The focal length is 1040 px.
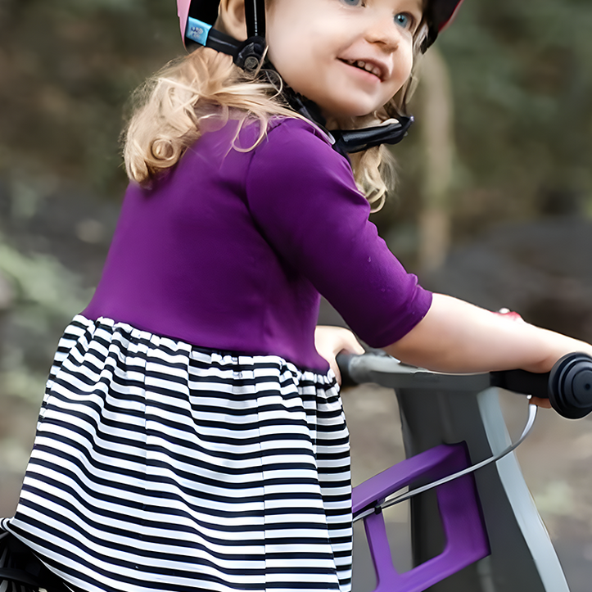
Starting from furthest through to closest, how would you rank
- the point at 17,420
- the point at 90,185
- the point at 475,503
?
the point at 90,185, the point at 17,420, the point at 475,503

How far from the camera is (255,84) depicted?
1569 mm

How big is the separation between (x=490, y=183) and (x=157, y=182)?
740 cm

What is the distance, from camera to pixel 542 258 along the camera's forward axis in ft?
27.0

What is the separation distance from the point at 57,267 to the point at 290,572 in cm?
602

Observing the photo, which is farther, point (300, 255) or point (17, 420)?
point (17, 420)

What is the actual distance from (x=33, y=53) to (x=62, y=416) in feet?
25.0

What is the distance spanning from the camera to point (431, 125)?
7605 mm

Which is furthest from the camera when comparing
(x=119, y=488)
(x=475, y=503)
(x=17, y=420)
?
(x=17, y=420)

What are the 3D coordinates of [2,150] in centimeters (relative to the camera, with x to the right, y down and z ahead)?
(-236, -117, 832)

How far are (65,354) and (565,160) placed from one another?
7546 millimetres

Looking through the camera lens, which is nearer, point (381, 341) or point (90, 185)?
point (381, 341)

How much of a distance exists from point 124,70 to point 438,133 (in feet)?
8.54

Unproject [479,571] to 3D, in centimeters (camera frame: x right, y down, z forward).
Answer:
(32, 48, 179)

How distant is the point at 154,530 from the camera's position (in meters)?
1.35

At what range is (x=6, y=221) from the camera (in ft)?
25.1

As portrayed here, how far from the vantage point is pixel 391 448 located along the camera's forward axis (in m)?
5.35

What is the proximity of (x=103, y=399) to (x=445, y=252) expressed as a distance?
663 centimetres

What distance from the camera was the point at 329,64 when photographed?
1580 mm

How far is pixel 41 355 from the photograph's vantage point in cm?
618

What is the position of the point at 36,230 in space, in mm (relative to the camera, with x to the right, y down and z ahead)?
(-1920, -485, 7655)

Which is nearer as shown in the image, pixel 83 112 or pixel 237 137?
pixel 237 137

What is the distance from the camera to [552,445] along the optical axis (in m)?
5.46
